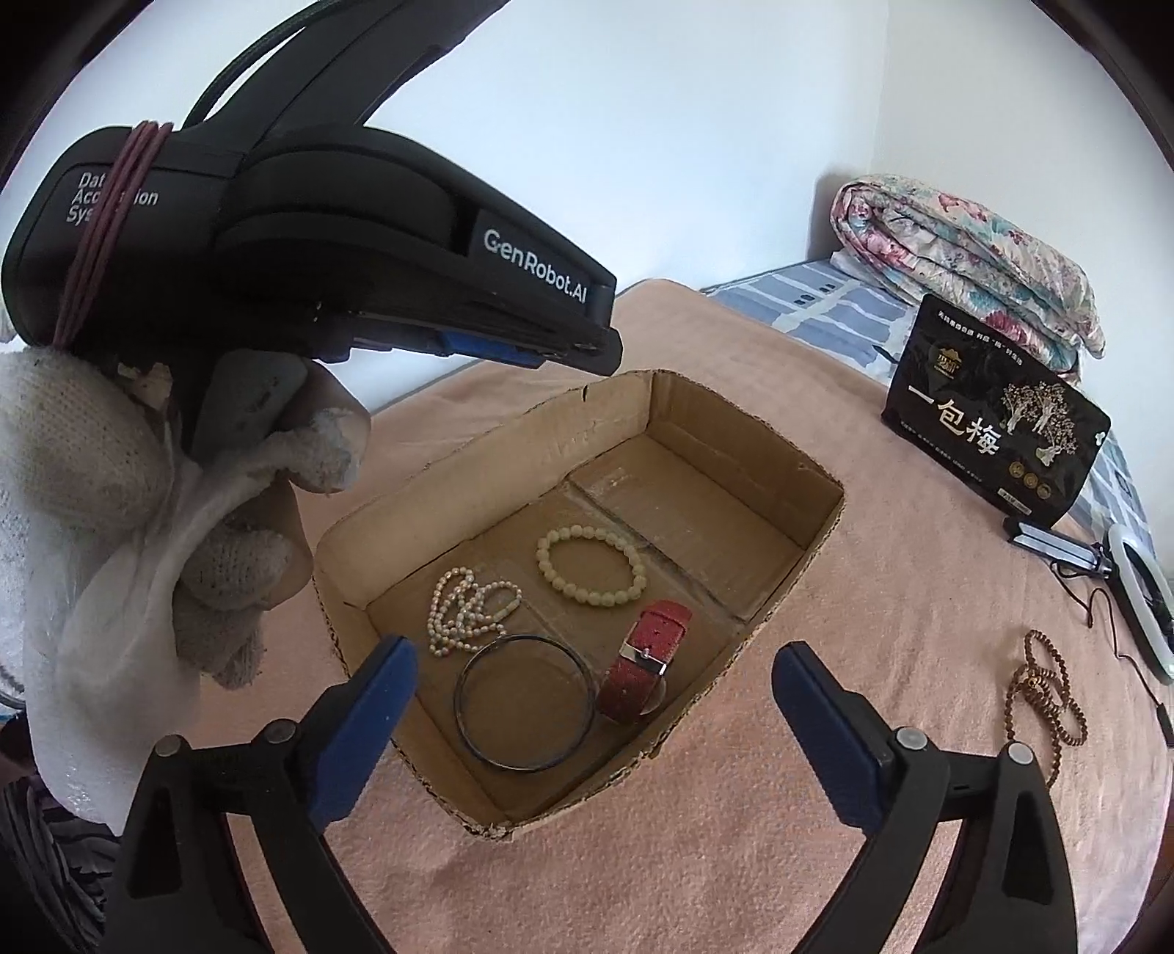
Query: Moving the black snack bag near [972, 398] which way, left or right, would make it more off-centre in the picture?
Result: Right.
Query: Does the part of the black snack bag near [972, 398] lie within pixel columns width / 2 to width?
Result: Yes.
